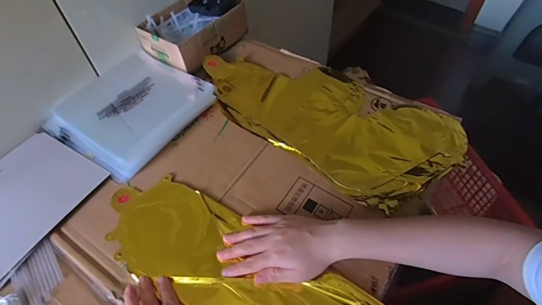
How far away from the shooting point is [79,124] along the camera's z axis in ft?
1.86

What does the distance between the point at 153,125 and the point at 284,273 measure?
0.34 m

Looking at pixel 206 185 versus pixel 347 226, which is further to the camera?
pixel 206 185

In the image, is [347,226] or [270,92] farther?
[270,92]

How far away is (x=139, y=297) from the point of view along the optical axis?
40.3 cm

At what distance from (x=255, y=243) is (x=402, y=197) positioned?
23.1cm

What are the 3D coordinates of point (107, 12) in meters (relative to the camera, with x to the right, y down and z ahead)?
(-0.358, -0.306, 0.733)

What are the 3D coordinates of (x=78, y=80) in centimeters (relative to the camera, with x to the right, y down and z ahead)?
(-36.9, -13.7, 64.1)

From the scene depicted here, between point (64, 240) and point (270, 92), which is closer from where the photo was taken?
point (64, 240)

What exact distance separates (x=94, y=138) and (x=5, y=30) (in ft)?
0.77

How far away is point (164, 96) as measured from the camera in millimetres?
605

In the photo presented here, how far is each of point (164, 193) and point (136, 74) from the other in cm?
28.2

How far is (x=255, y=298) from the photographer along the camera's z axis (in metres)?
0.41

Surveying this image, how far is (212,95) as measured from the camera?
1.957ft

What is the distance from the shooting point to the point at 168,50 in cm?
62.1

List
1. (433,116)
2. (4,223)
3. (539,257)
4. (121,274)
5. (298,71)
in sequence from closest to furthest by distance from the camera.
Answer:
(539,257) → (121,274) → (4,223) → (433,116) → (298,71)

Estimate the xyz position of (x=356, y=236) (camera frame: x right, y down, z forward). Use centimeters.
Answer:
(10.4, 10.1, 40.6)

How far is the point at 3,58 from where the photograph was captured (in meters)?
0.56

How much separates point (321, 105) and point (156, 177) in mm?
315

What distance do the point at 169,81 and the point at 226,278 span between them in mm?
380

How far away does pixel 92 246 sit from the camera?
0.46m

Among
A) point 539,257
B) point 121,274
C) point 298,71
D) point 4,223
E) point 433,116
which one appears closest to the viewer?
point 539,257

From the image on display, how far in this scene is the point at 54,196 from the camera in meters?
0.51
